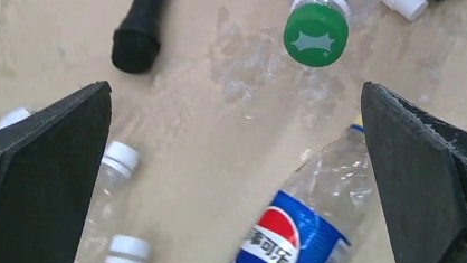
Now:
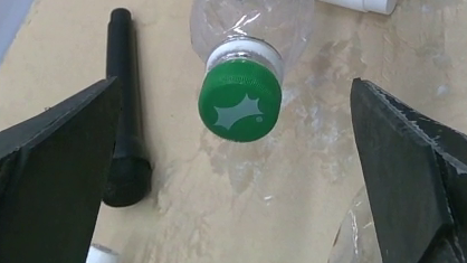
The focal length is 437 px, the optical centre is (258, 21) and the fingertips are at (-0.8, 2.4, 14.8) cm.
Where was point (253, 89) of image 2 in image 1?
[334, 32]
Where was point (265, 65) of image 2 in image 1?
[345, 18]
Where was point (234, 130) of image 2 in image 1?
[303, 53]
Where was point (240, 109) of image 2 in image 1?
[317, 41]
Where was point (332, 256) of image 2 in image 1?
[290, 179]
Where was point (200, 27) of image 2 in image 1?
out of view
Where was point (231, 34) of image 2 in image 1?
out of view
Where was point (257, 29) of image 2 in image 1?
out of view
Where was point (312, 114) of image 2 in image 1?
[311, 70]
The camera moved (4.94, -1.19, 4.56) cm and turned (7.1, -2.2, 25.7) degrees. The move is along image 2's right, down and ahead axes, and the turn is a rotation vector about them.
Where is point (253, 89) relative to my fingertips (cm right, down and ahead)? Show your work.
In image 1: (334, 32)
Lens distortion: small
Without the rotation = (334, 32) rotated by (-7.1, 2.2, -25.7) degrees = (361, 47)
Disparity in x = 361 − 253 = 108 px
Pixels from centre = 361 − 258 = 103 px
Depth = (focal length × move right − pixels from centre × move ahead) ÷ disparity = (437 × 4.94 − 103 × 4.56) ÷ 108 = (2158.78 − 469.68) ÷ 108 = 1689.1 ÷ 108 = 15.6 cm
Right of the camera = (x − centre x) × depth ÷ focal length = (253 − 258) × 15.6 ÷ 437 = -0.2 cm
Down from the camera = (y − centre y) × depth ÷ focal length = (89 − 21) × 15.6 ÷ 437 = 2.4 cm
From the fingertips = (right, down, depth) − fingertips = (-0.2, 2.4, 15.6) − (-0.8, 2.4, 14.8) = (0.6, 0.0, 0.8) cm
Would the fingertips close on that exact spot? maybe
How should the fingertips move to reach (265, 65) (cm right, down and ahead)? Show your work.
In image 1: (345, 18)
Lens distortion: small
Without the rotation = (345, 18) rotated by (-7.1, 2.2, -25.7) degrees = (364, 29)
Disparity in x = 364 − 265 = 99 px
Pixels from centre = 364 − 258 = 106 px
Depth = (focal length × move right − pixels from centre × move ahead) ÷ disparity = (437 × 4.94 − 106 × 4.56) ÷ 99 = (2158.78 − 483.36) ÷ 99 = 1675.42 ÷ 99 = 16.9 cm
Right of the camera = (x − centre x) × depth ÷ focal length = (265 − 258) × 16.9 ÷ 437 = 0.3 cm
Down from the camera = (y − centre y) × depth ÷ focal length = (65 − 21) × 16.9 ÷ 437 = 1.7 cm
From the fingertips = (right, down, depth) − fingertips = (0.3, 1.7, 16.9) − (-0.8, 2.4, 14.8) = (1.1, -0.7, 2.1) cm
Would the fingertips close on that exact spot? no
